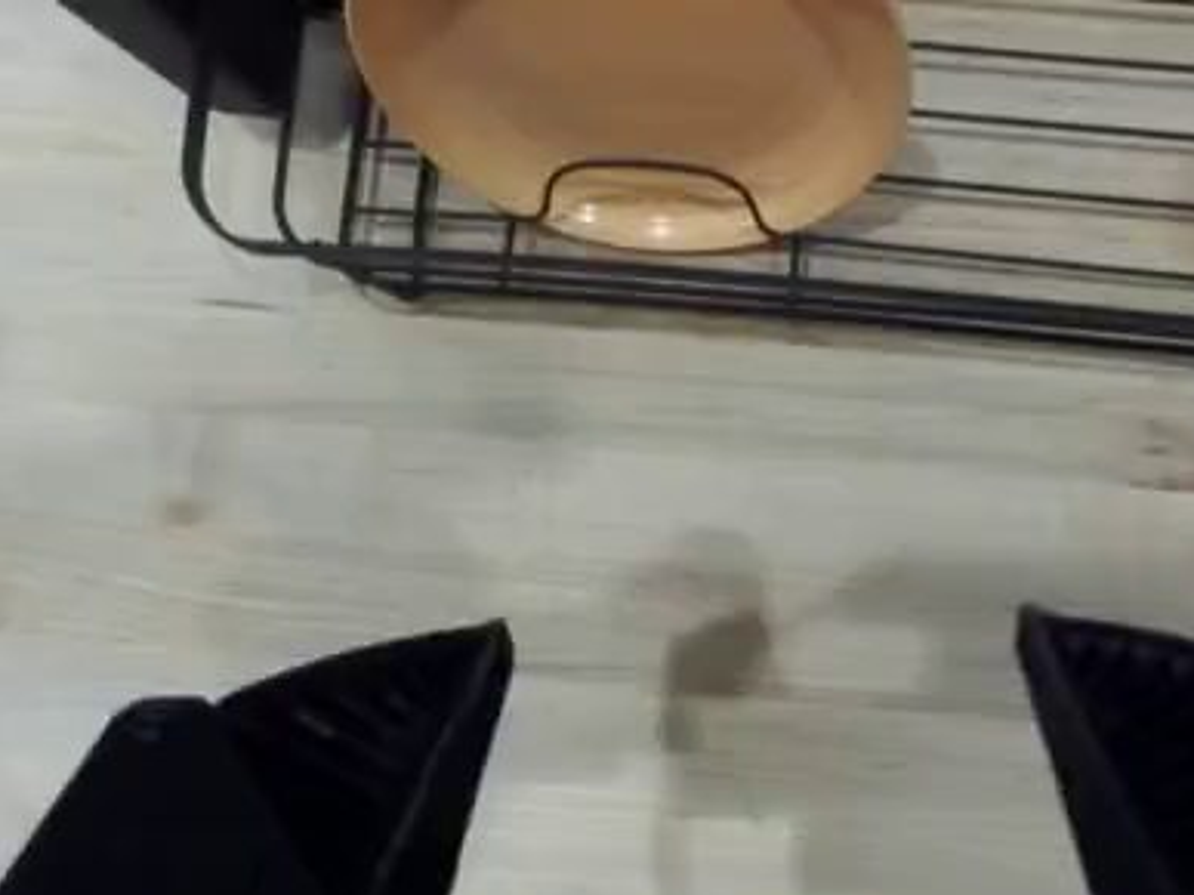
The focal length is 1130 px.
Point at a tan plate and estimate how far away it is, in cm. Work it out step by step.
Pixel: (566, 97)
Edge pixels: (393, 124), (902, 124)
Span in the image = 902 - 393 = 509 px
Physical span ≈ 17.4 cm
Depth = focal length * physical span / span in the image = 1130 * 17.4 / 509 = 38.6 cm
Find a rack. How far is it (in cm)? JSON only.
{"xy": [1099, 202], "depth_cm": 44.7}
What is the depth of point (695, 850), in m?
0.429
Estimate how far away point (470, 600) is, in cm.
44.0
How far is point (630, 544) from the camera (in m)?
0.440
